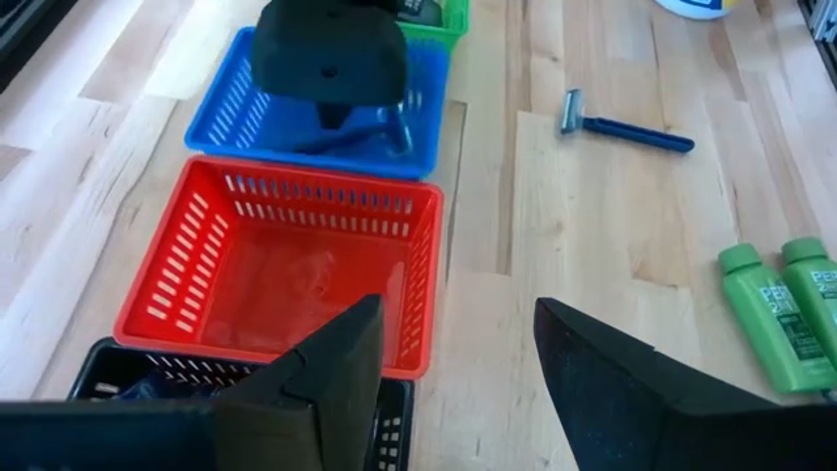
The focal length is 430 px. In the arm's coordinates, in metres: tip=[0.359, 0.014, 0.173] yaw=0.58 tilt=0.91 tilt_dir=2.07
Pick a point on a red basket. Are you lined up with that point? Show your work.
Red basket: pixel (281, 280)
Where the gripper would land if lowered straight down: (413, 420)
Gap right in the picture ≈ -0.088 m
Gap up in the picture ≈ 0.083 m
Picture right, in the arm's axes = (cos(yaw), sin(yaw)) = (cos(0.58), sin(0.58)) = (0.836, 0.548)
Picture up, in the arm's axes = (-sin(yaw), cos(yaw)) = (-0.548, 0.836)
Move = gap right · picture right + gap up · picture up = -0.088 · (0.836, 0.548) + 0.083 · (-0.548, 0.836) = (-0.119, 0.021) m
Target = tip + move = (0.359, 0.014) + (-0.119, 0.021) = (0.240, 0.035) m
Distance to move = √((-0.119)² + 0.021²) = 0.121 m
Lined up (within 0.02 m)? 0.121 ≥ 0.02, so no
